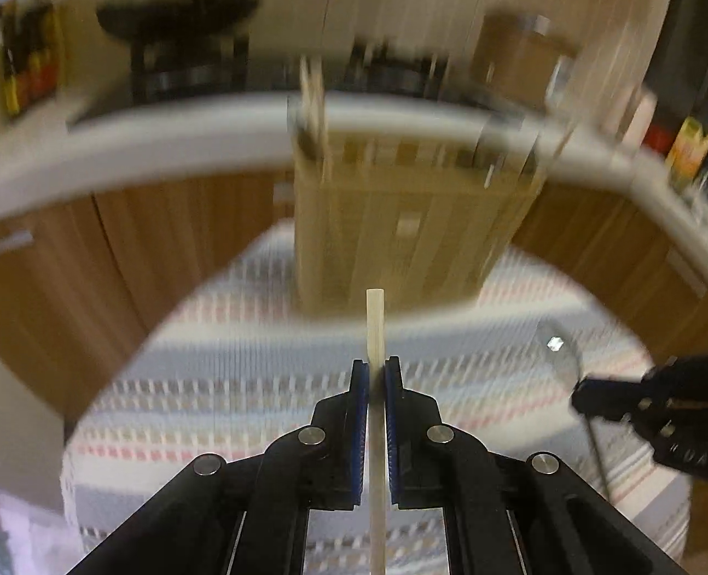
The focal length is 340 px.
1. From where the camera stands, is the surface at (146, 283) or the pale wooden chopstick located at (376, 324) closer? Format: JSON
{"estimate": "pale wooden chopstick located at (376, 324)"}
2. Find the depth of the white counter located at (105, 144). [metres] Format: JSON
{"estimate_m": 0.242}
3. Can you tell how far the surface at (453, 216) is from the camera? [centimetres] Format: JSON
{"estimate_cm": 21.3}
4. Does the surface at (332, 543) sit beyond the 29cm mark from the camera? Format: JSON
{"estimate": false}
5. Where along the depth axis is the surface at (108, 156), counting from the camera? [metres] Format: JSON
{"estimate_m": 0.253}
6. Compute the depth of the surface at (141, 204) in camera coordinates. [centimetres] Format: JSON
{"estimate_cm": 32.2}
